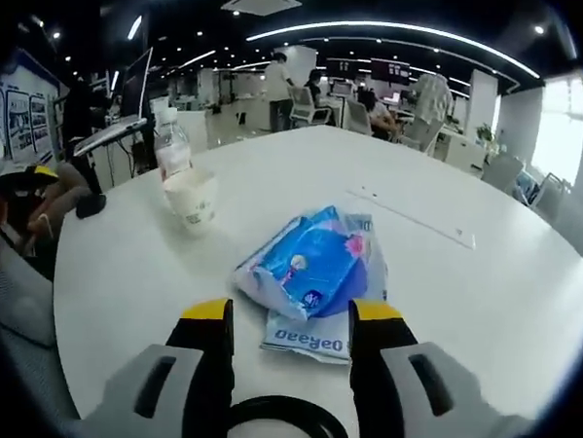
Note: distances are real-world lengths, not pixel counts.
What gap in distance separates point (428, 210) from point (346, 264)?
0.896 feet

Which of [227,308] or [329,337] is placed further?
[329,337]

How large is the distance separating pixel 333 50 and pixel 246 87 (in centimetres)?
258.1

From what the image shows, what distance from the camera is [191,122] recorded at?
5.370 ft

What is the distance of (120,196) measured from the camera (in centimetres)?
36.8

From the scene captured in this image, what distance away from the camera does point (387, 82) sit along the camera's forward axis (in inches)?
89.31

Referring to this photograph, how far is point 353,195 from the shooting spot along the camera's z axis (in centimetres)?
39.1

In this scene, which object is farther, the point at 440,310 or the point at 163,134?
the point at 163,134

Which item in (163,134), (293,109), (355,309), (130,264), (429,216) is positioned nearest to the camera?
(355,309)

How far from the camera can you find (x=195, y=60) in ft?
12.62

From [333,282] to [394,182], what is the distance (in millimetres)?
365

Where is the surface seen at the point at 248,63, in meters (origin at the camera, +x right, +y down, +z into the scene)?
(-1.151, -4.170, 4.298)

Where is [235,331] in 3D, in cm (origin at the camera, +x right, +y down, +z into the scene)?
(-5.4, 10.9, 17.2)

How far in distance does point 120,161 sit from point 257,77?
470.8 centimetres

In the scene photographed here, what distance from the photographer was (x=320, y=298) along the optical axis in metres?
0.18

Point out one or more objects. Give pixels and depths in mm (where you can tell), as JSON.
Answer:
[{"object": "wipes packet", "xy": [310, 271], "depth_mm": 197}, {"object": "black cable coil", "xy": [286, 426]}]

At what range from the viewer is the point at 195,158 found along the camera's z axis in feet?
1.80

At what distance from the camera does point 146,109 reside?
1.605ft
